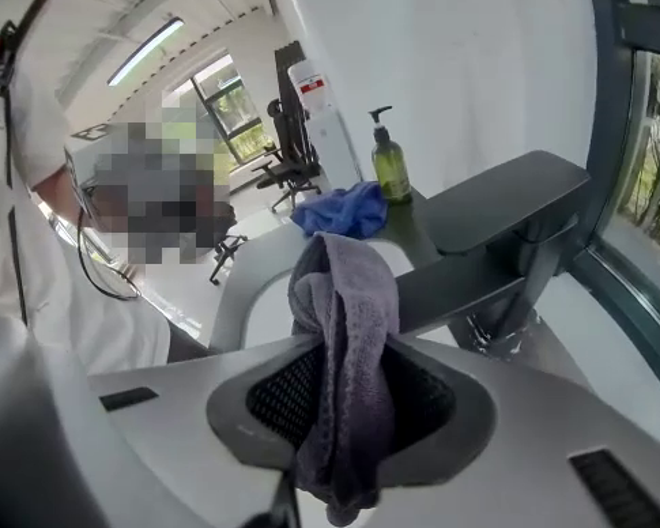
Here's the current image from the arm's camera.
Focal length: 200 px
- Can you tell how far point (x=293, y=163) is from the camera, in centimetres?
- Approximately 208.8 cm
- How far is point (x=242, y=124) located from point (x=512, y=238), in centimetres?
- Approximately 463.1 cm
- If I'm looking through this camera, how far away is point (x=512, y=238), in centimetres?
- Approximately 8.9 cm
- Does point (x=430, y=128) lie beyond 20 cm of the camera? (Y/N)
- Y
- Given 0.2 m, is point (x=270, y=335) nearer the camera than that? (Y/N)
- N
